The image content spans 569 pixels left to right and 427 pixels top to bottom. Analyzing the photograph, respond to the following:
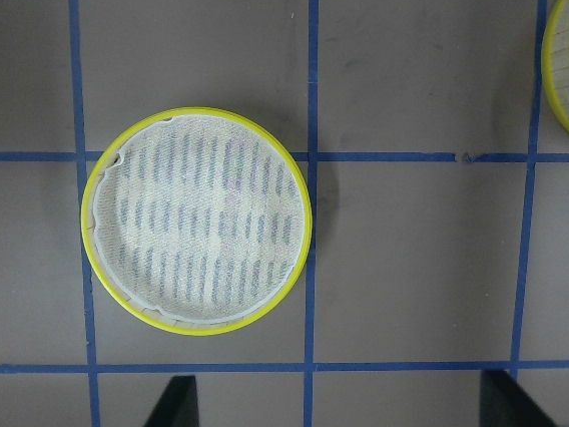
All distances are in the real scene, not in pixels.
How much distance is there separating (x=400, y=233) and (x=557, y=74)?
0.227 meters

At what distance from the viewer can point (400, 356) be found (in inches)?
20.81

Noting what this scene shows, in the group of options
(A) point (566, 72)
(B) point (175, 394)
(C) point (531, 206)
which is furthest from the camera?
(C) point (531, 206)

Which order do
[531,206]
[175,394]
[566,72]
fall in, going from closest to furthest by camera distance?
[175,394] → [566,72] → [531,206]

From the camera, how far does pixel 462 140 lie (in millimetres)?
488

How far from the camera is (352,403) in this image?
53.9 centimetres

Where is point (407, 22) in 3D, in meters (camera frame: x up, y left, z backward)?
(0.197, -0.126, -0.469)

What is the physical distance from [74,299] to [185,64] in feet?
0.926

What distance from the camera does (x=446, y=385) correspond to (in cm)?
53.4

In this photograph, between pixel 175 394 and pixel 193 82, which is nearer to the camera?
pixel 175 394

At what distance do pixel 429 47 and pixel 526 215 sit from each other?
8.33 inches

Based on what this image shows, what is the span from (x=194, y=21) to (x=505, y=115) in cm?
34.0

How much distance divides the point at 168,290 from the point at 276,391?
17.4cm

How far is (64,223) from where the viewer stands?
0.507 meters

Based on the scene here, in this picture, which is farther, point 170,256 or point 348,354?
point 348,354

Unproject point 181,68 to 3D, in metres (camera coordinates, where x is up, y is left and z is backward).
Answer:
(0.149, 0.105, -0.479)

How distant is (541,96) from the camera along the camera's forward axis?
48.1 cm

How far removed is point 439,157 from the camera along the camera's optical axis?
49.1cm

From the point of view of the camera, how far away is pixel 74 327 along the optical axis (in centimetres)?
52.6

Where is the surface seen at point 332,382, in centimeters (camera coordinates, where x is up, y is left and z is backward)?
(-19.5, -5.5, -53.4)

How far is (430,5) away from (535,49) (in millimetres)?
122

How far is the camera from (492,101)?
48.2 cm

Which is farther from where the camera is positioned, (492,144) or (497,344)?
(497,344)
